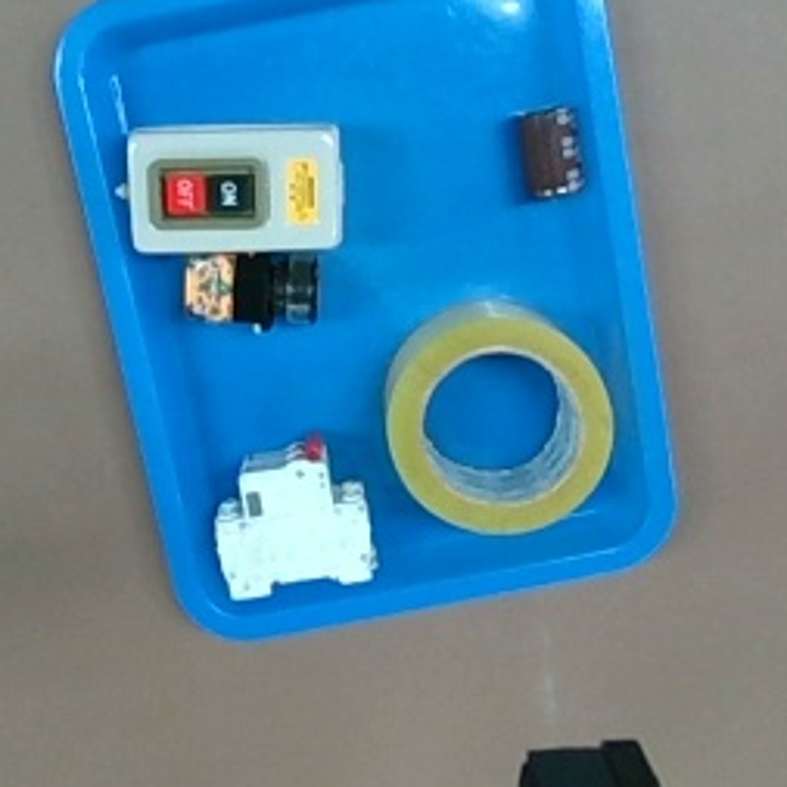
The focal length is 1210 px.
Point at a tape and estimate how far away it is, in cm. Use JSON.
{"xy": [489, 499], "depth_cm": 60.6}
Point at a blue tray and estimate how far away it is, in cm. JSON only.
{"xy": [415, 45], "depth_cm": 59.9}
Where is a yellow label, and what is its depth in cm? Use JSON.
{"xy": [303, 172], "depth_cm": 56.0}
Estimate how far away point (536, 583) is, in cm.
63.0
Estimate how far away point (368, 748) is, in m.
0.68
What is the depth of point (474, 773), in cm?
68.8
